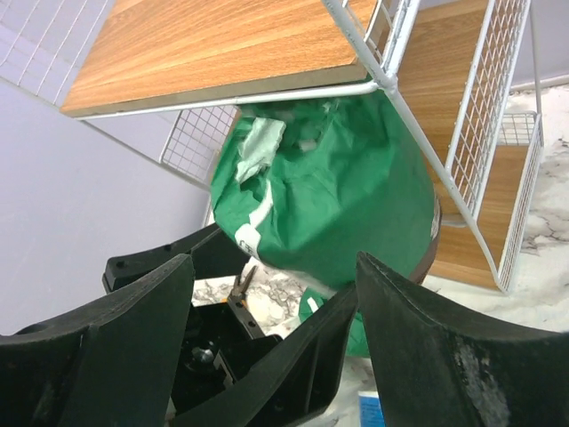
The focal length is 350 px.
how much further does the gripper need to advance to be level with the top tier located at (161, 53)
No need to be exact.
Around 0.13 m forward.
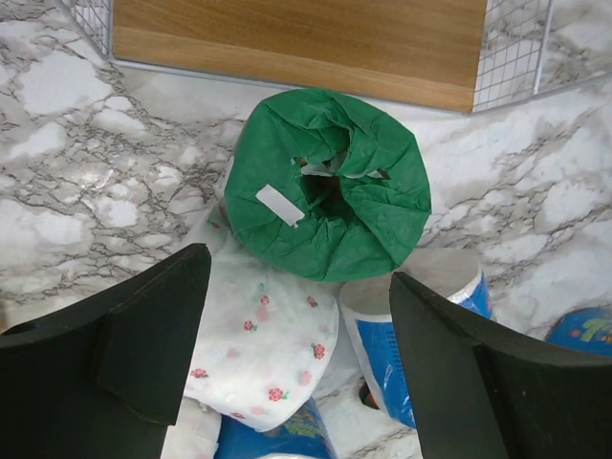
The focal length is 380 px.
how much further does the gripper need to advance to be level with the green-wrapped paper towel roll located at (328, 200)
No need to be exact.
Around 0.07 m forward.
